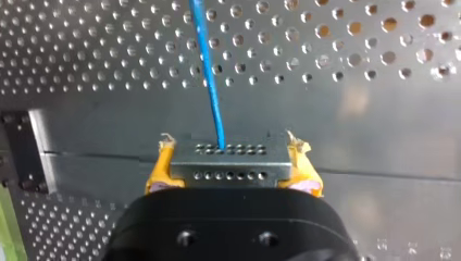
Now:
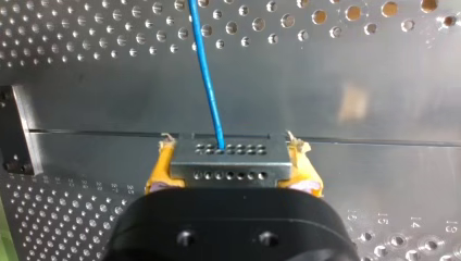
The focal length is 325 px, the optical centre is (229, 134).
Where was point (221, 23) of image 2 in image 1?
[230, 63]
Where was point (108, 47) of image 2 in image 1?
[122, 79]
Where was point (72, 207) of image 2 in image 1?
[85, 224]
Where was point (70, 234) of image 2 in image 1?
[83, 249]
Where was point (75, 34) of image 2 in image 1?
[90, 66]
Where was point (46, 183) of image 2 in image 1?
[60, 201]
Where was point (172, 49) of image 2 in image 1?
[184, 84]
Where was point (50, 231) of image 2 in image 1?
[63, 246]
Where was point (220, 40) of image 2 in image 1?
[229, 78]
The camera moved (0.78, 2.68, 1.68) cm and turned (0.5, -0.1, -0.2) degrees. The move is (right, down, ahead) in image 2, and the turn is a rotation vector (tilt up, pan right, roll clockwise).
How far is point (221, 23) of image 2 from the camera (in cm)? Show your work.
Match in image 1: (230, 63)
Lens distortion: small
Without the rotation = (230, 63) rotated by (-0.5, 0.1, 0.2) degrees = (231, 66)
Shift in y = 66 - 23 = 43 px
Pixels from centre = 66 - 134 = -68 px
Depth = (focal length * move down - pixels from centre * move ahead) / shift = (325 * 2.68 - (-68) * 1.68) / 43 = (871 - (-114.24)) / 43 = 985.24 / 43 = 22.9 cm
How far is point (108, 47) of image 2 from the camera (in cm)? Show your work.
Match in image 1: (122, 79)
Lens distortion: small
Without the rotation = (122, 79) rotated by (-0.5, 0.1, 0.2) degrees = (123, 82)
Shift in y = 82 - 47 = 35 px
Pixels from centre = 82 - 134 = -52 px
Depth = (focal length * move down - pixels from centre * move ahead) / shift = (325 * 2.68 - (-52) * 1.68) / 35 = (871 - (-87.36)) / 35 = 958.36 / 35 = 27.4 cm
